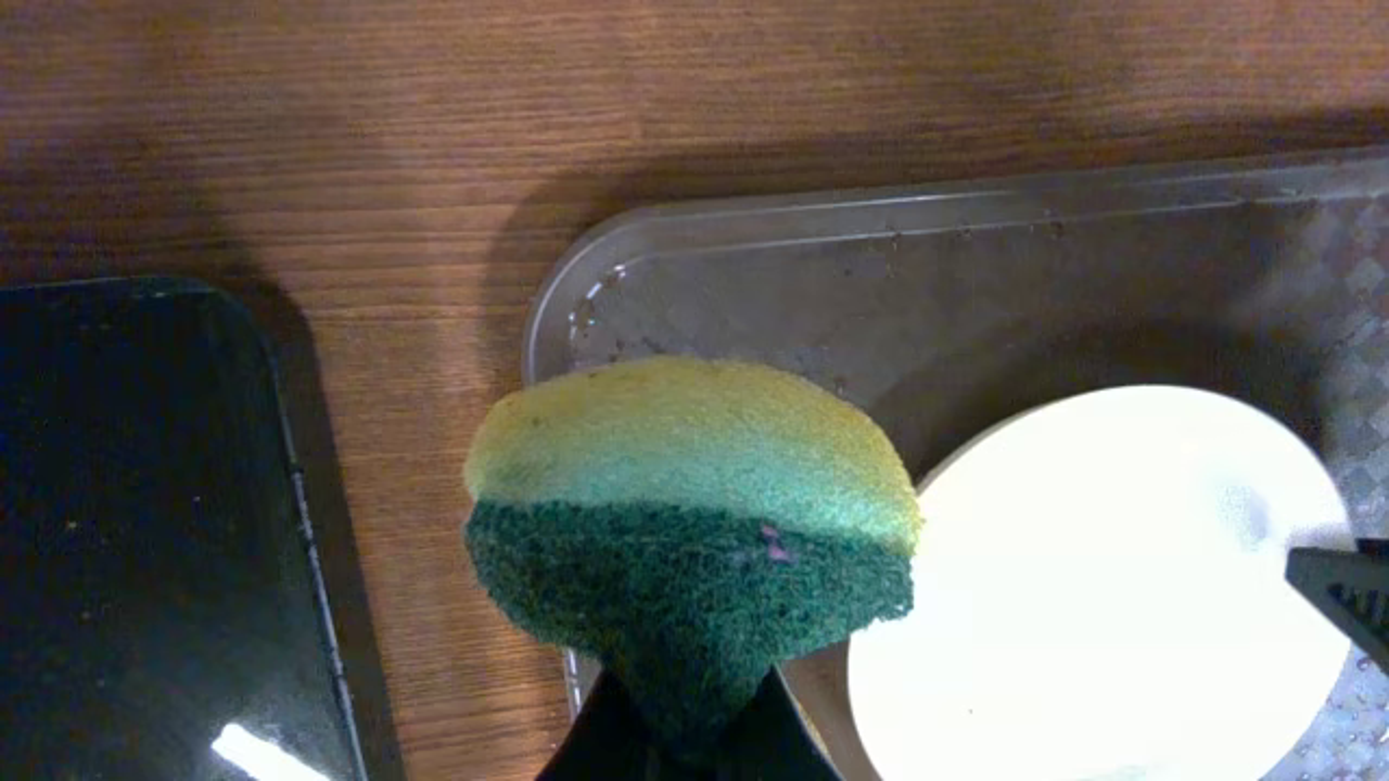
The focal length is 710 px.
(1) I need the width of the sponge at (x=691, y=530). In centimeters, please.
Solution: roughly 4.5 cm
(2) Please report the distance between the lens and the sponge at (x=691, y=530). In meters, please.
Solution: Its depth is about 0.074 m.
